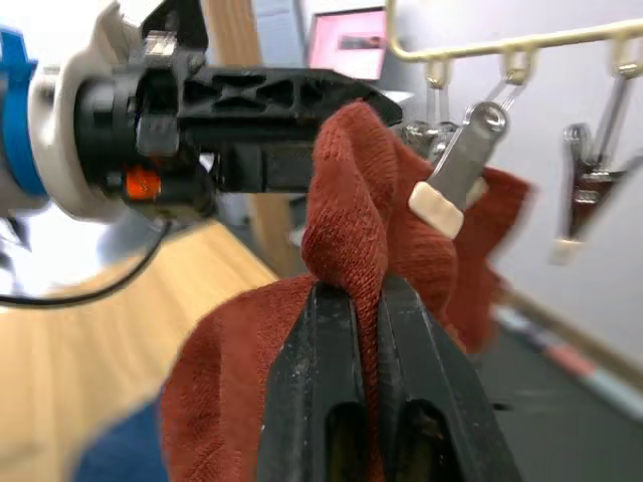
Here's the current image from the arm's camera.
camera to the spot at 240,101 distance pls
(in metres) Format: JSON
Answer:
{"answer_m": 0.125}
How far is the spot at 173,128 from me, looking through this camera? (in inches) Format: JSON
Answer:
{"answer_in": 5.0}
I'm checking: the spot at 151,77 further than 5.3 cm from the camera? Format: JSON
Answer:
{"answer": true}
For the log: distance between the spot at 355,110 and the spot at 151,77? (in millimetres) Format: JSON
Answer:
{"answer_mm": 74}
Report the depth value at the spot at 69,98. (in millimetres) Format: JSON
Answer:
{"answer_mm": 128}
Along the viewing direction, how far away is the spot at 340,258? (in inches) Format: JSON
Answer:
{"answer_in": 3.1}
